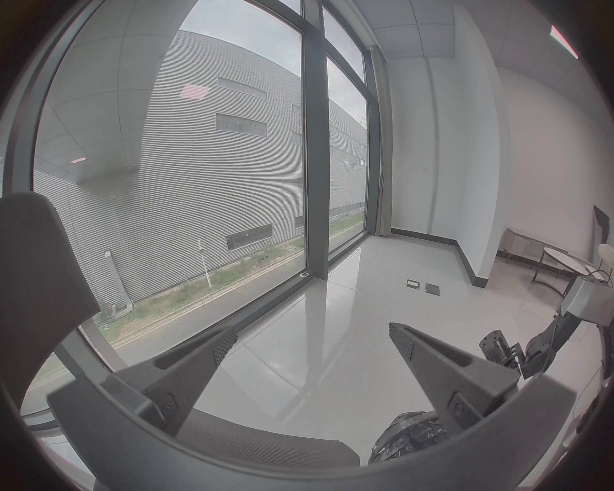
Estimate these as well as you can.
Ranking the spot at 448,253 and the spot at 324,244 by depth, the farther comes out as the spot at 448,253.
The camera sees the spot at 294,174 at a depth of 3.5 feet.
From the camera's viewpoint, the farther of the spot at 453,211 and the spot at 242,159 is the spot at 453,211.
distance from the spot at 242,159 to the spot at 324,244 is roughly 2.6 feet
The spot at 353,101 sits 5.1 feet from the camera.
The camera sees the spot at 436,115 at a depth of 5.3 feet.
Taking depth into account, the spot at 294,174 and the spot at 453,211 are 8.0 feet apart.
